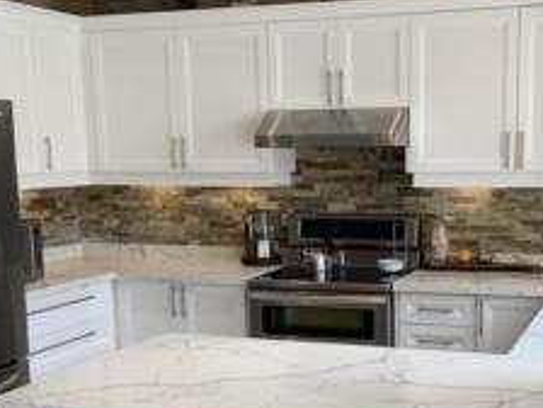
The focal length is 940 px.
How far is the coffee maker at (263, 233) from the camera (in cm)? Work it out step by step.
Opposite edges: (260, 208), (260, 266)
Physical size ≈ 32.8 cm
Size in the image = 266 − 208 = 58 px
Depth = focal length × physical size ÷ size in the image = 940 × 32.8 ÷ 58 = 531.6 cm
